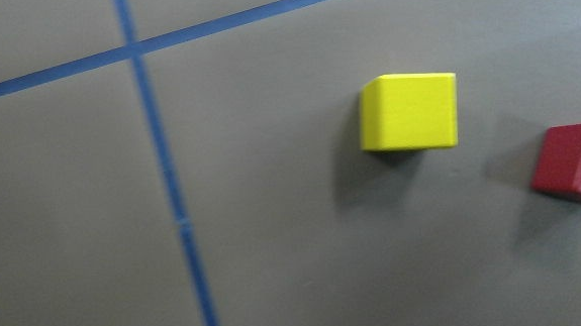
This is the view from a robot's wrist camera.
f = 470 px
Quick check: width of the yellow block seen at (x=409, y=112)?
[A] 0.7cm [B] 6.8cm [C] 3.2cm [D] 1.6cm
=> [B] 6.8cm
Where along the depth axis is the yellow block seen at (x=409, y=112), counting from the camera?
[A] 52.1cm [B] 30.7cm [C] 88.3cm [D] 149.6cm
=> [B] 30.7cm
